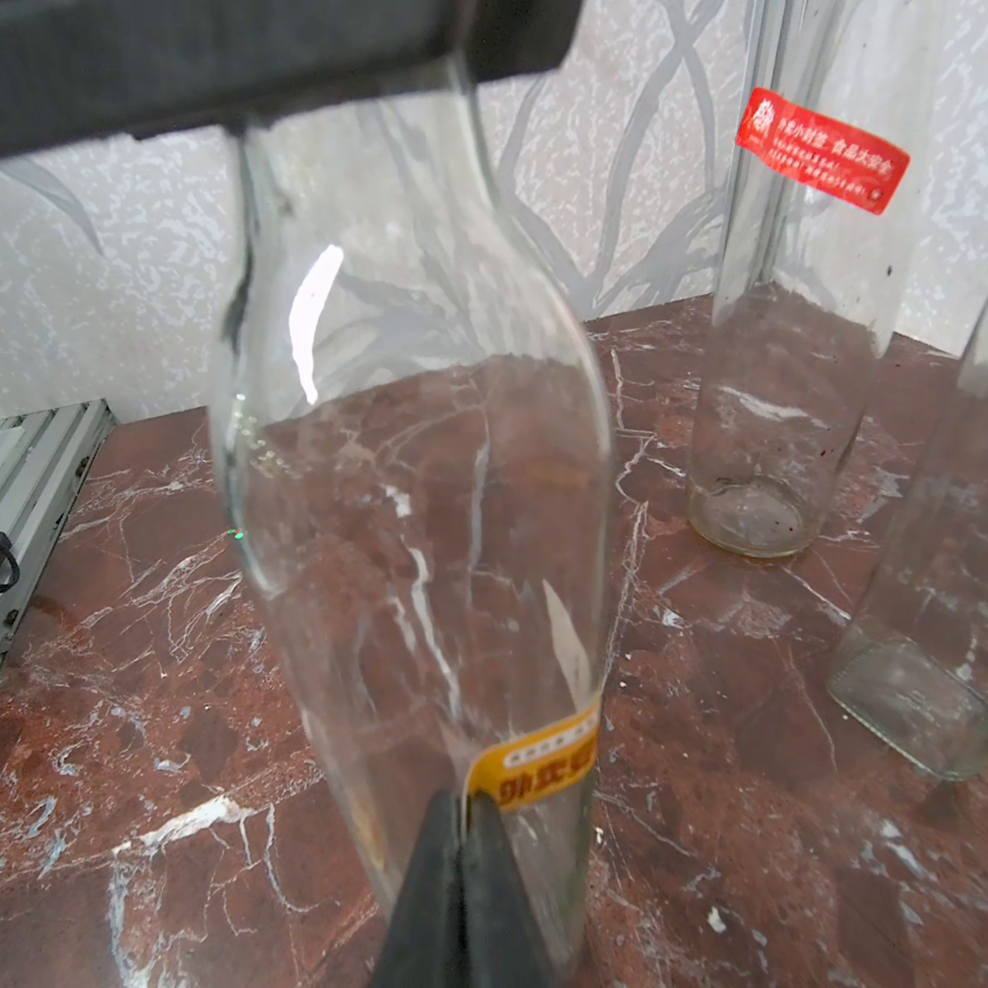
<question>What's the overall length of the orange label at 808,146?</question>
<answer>~0.067 metres</answer>
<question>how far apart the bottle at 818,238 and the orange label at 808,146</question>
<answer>~0.032 metres</answer>
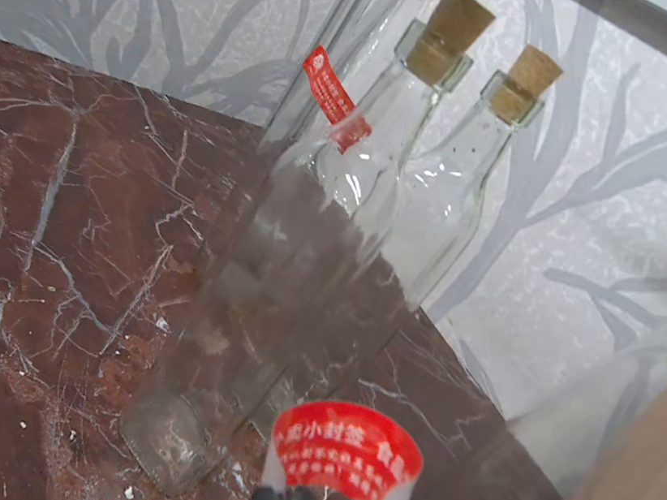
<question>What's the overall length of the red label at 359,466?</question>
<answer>~0.029 metres</answer>
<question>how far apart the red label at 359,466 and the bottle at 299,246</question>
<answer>~0.142 metres</answer>
